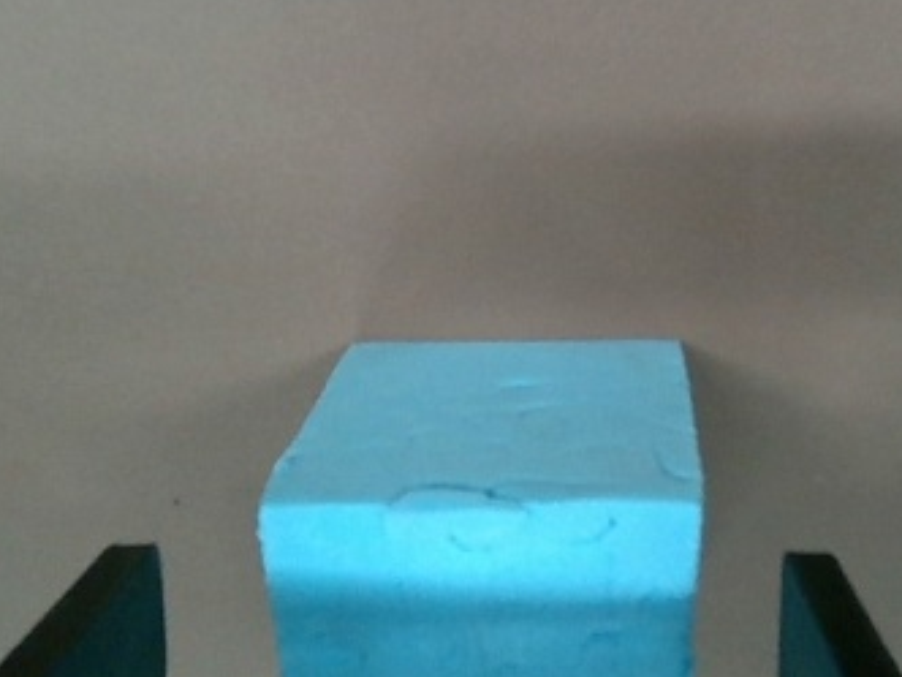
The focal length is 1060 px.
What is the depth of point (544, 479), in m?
0.14
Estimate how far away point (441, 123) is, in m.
0.18
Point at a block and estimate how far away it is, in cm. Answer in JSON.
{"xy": [479, 512], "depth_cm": 13.4}
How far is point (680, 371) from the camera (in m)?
0.18
